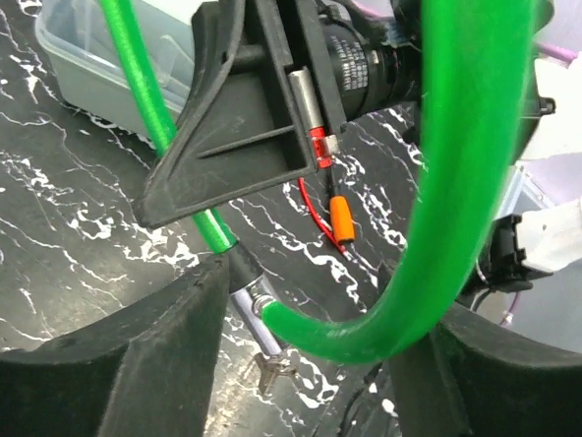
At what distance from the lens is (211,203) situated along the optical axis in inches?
7.63

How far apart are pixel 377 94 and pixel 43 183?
36.8 centimetres

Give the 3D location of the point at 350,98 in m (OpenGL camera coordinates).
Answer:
(0.033, 0.066, -0.232)

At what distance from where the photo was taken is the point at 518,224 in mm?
501

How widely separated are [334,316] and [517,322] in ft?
1.070

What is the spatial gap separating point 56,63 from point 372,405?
504mm

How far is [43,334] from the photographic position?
40.3 centimetres

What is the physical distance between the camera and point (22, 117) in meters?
0.460

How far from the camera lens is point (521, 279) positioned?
19.80 inches

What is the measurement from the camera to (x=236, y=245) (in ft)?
0.673

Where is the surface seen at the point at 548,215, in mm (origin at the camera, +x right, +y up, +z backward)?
(292, 4, -469)

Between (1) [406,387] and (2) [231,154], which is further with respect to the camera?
(2) [231,154]

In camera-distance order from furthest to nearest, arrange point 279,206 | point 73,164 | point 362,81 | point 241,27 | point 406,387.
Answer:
point 279,206 > point 73,164 > point 362,81 > point 241,27 > point 406,387

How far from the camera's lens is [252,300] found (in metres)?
0.202

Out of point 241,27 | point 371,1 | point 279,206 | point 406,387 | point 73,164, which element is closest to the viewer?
point 406,387

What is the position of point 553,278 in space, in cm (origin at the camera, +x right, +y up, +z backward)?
(45.8, -10.4, -71.8)

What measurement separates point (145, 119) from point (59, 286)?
0.988ft

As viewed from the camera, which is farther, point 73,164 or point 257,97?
point 73,164

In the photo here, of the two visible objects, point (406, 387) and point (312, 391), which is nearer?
point (406, 387)

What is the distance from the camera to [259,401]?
18.06 inches

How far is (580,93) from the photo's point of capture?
0.259 meters

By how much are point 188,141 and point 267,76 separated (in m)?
0.050

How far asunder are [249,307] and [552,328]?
2.187 ft
